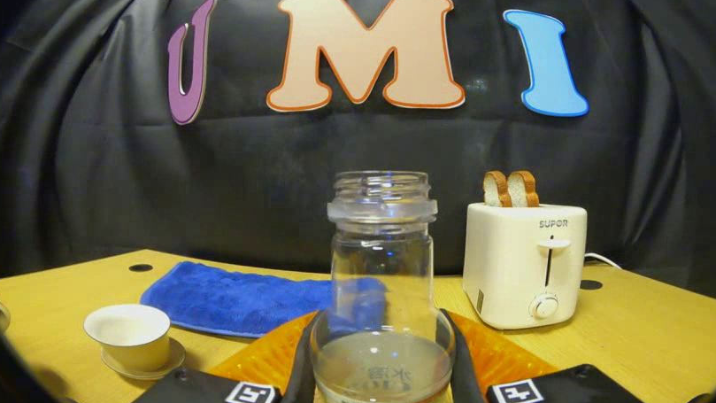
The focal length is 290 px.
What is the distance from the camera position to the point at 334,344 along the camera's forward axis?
0.095 meters

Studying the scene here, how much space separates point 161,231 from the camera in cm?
61.0

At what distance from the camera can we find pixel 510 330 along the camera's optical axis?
28.3cm

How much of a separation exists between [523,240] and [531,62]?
1.446 ft

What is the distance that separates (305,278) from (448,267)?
287 mm

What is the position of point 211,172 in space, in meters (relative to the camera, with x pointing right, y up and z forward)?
(-0.324, 0.069, 0.553)

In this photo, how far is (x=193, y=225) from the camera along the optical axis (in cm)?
58.9

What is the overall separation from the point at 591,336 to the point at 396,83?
545mm

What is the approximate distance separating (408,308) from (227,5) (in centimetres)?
81.3

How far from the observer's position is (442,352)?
0.304 feet

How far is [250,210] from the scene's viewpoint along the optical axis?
55.7 cm

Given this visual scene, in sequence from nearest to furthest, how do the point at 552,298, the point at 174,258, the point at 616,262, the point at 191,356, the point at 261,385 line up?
the point at 261,385 → the point at 191,356 → the point at 552,298 → the point at 616,262 → the point at 174,258

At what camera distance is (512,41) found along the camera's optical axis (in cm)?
43.0

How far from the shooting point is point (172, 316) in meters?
0.277

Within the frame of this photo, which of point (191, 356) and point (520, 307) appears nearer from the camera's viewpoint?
point (191, 356)

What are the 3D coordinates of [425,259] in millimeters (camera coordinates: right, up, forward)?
(23, -23, 93)

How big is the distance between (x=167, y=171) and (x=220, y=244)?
0.805 ft

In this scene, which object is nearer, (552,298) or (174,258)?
(552,298)

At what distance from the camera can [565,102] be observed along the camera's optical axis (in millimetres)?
418

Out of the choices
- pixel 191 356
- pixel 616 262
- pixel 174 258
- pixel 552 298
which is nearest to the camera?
pixel 191 356

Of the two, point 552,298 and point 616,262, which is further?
point 616,262

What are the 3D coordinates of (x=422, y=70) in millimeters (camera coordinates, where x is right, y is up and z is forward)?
(116, 277, 460)

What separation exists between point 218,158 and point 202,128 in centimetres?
9.0
